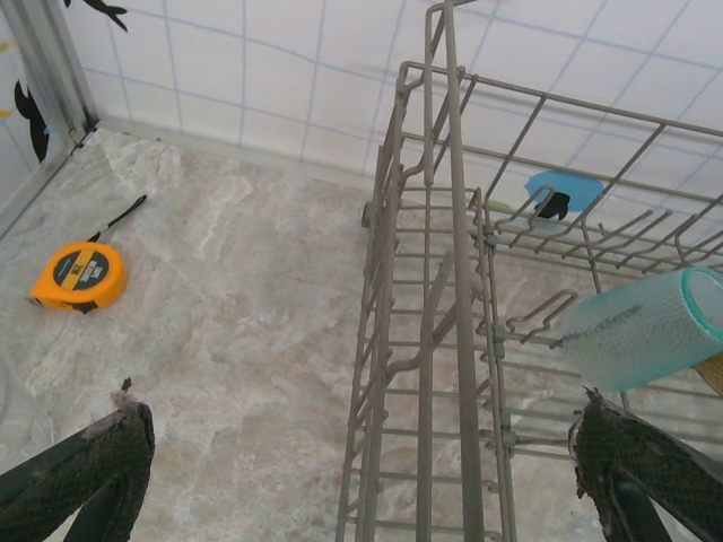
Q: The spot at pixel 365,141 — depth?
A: 49.9 cm.
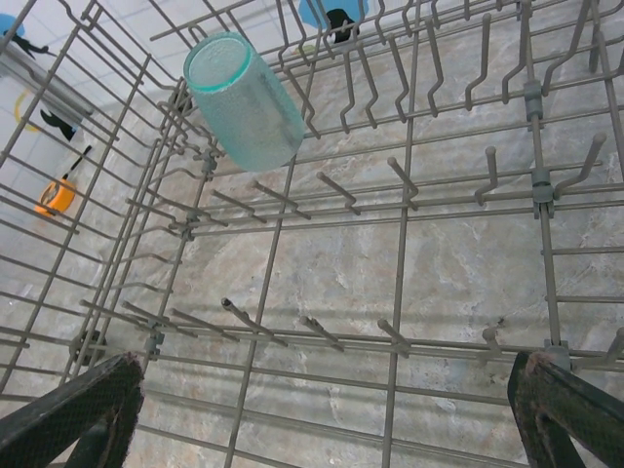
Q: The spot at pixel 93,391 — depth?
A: 7.6 cm.
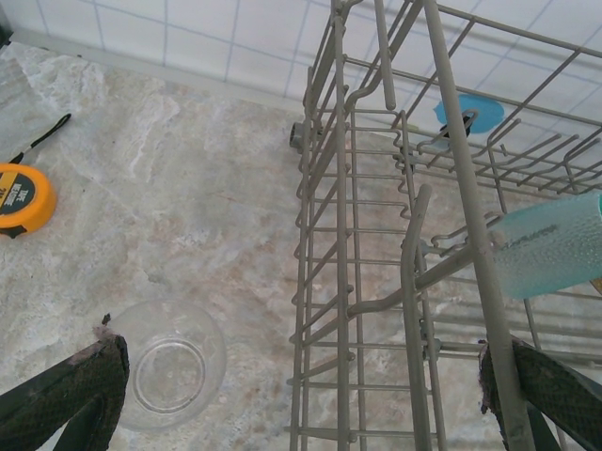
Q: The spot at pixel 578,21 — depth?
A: 36.0 cm.
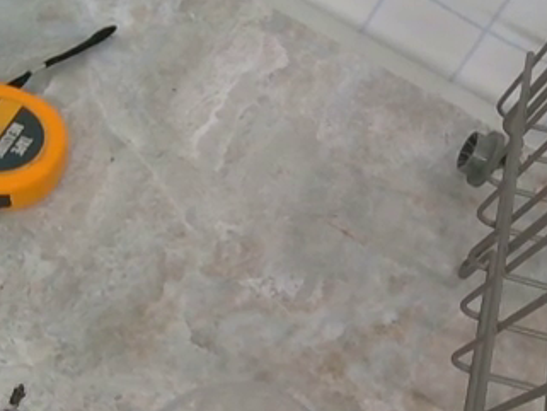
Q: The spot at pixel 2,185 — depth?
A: 31.6 cm.
